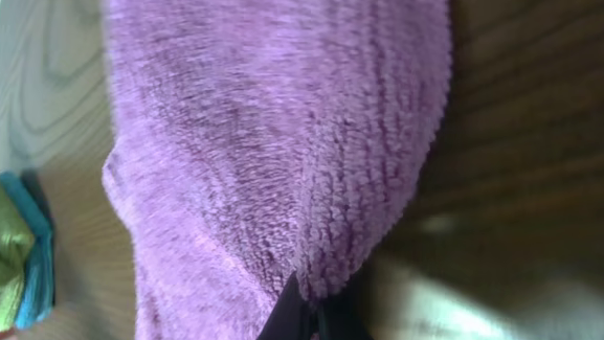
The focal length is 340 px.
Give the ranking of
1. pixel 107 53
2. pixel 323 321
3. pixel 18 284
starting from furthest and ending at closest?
pixel 18 284 > pixel 107 53 > pixel 323 321

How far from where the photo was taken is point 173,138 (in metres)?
0.15

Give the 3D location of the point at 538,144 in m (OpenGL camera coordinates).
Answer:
(0.051, 0.005, -0.071)

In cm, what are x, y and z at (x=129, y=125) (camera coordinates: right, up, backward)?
(-8.8, 2.3, -17.3)

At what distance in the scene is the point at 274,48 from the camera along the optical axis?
0.11m

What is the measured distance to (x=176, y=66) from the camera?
5.73 inches

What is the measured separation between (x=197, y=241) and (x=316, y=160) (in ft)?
0.26

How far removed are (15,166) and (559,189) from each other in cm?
52.0

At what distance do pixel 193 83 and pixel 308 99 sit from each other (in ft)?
0.20

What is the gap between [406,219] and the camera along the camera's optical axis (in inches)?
3.73

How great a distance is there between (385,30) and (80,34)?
8.28 inches

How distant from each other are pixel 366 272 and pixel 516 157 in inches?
2.18

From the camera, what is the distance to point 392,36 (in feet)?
0.28

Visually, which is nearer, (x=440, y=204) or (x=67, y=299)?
(x=440, y=204)

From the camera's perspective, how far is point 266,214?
124mm

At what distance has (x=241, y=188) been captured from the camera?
130 millimetres

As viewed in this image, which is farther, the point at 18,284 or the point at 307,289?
the point at 18,284

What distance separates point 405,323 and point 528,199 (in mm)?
52

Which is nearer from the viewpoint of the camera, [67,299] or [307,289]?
[307,289]

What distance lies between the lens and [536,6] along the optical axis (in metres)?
0.07

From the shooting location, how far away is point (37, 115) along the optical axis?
308 mm

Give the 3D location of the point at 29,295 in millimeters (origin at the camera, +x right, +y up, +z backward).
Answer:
(-294, -136, -368)

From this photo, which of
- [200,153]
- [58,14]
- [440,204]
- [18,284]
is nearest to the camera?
[440,204]
